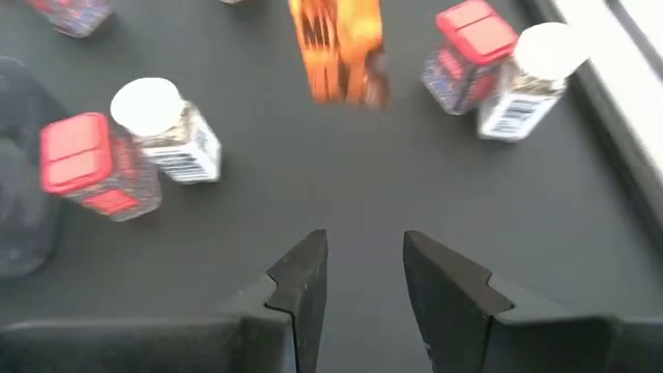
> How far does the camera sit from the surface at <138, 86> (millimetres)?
256 mm.
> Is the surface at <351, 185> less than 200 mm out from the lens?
Nope.
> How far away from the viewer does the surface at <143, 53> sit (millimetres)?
412 mm.
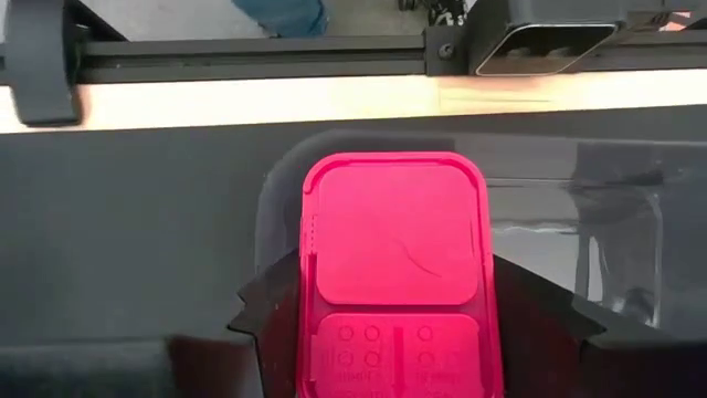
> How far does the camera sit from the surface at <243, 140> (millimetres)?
171 mm.
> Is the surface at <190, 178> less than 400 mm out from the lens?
Yep.
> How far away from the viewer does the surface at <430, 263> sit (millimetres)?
83 mm.
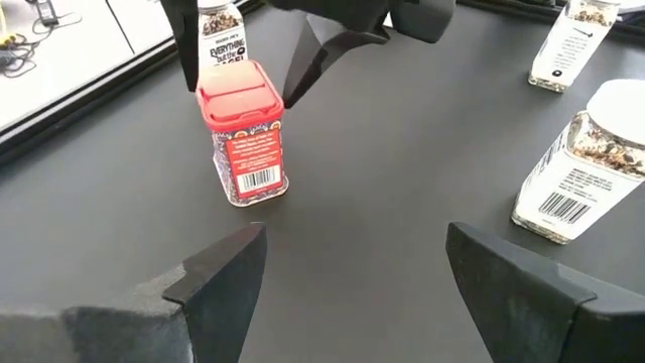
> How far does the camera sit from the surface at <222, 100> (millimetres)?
192 mm.
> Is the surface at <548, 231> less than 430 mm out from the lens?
Yep.
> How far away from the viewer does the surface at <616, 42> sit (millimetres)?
458 mm.
